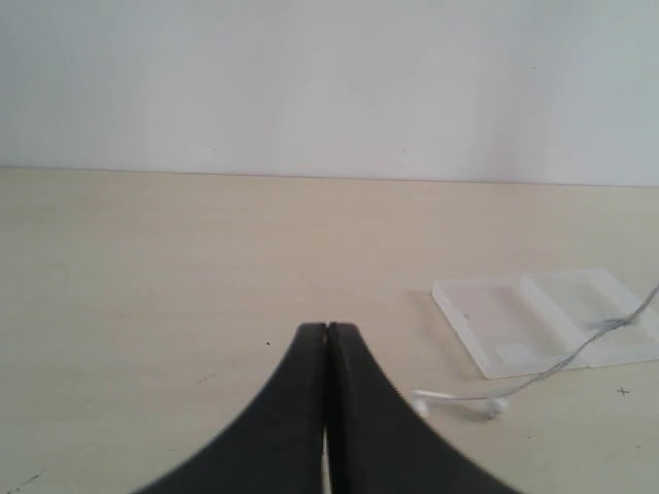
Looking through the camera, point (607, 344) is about 440mm away.
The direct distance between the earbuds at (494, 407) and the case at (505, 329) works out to 92mm.
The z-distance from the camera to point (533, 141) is 704mm.
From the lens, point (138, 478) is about 297mm away.
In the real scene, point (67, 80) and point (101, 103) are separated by 40mm, point to point.
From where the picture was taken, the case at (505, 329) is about 445mm away.
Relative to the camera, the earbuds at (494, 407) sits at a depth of 369mm.
